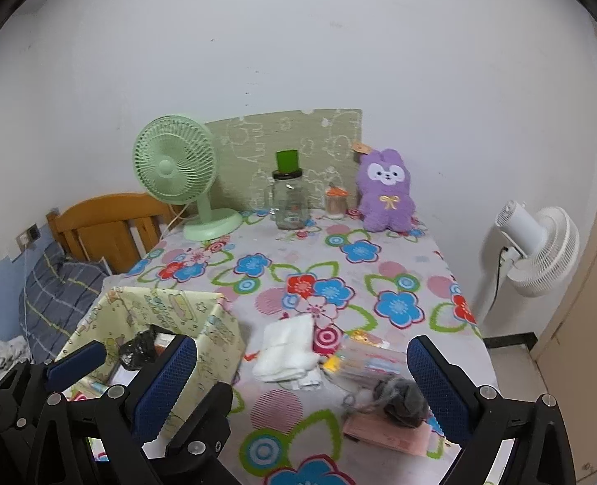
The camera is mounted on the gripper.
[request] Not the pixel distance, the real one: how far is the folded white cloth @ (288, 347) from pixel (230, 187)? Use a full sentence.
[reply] A string stretched from the folded white cloth @ (288, 347) to pixel (230, 187) would measure 583 mm.
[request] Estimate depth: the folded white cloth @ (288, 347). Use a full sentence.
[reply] From the lens, the folded white cloth @ (288, 347) is about 273 mm away.
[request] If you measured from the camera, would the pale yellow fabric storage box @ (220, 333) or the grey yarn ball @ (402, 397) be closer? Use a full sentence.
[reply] Between the pale yellow fabric storage box @ (220, 333) and the grey yarn ball @ (402, 397), the one that comes first in depth is the grey yarn ball.
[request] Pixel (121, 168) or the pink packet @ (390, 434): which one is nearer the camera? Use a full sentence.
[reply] Comparing pixel (121, 168) with the pink packet @ (390, 434), the nearer to the camera is the pink packet @ (390, 434).
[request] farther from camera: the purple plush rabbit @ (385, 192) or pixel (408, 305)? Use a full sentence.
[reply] Between the purple plush rabbit @ (385, 192) and pixel (408, 305), the object deeper in the scene is the purple plush rabbit @ (385, 192).
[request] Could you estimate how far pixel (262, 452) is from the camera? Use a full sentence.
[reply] Looking through the camera, pixel (262, 452) is about 190 mm away.
